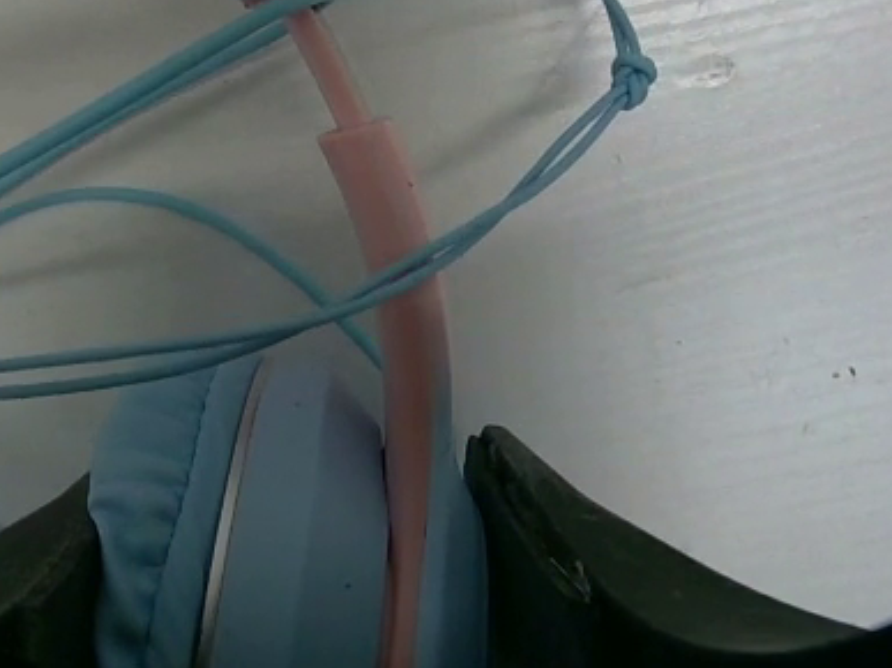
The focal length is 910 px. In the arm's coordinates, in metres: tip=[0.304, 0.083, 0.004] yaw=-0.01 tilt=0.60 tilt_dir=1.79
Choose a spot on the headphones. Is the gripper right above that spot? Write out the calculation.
Headphones: pixel (293, 627)
Spot straight below the gripper: (314, 448)
Error right in the picture ≈ 0.007 m, after correcting for the viewing angle (in raw pixels, the point is left of the landing spot)
Error up in the picture ≈ 0.004 m
Picture right, in the arm's axes = (cos(yaw), sin(yaw)) = (cos(-0.01), sin(-0.01)) = (1.000, -0.010)
Picture up, in the arm's axes = (-sin(yaw), cos(yaw)) = (0.010, 1.000)
Move = error right × picture right + error up × picture up = 0.007 × (1.000, -0.010) + 0.004 × (0.010, 1.000) = (0.007, 0.004) m
New position = tip + move = (0.304, 0.083) + (0.007, 0.004) = (0.311, 0.087) m
Length of the move = √(0.007² + 0.004²) = 0.008 m
Lined up (within 0.02 m)? 0.008 < 0.02, so yes
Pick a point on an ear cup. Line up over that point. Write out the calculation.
Ear cup: pixel (164, 450)
Spot straight below the gripper: (314, 448)
Error right in the picture ≈ -0.010 m
Error up in the picture ≈ 0.017 m
Picture right, in the arm's axes = (cos(yaw), sin(yaw)) = (cos(-0.01), sin(-0.01)) = (1.000, -0.010)
Picture up, in the arm's axes = (-sin(yaw), cos(yaw)) = (0.010, 1.000)
Move = error right × picture right + error up × picture up = -0.010 × (1.000, -0.010) + 0.017 × (0.010, 1.000) = (-0.010, 0.017) m
New position = tip + move = (0.304, 0.083) + (-0.010, 0.017) = (0.294, 0.100) m
Length of the move = √((-0.010)² + 0.017²) = 0.01972 m
Lined up before the move (within 0.02 m)? 0.01972 < 0.02, so yes
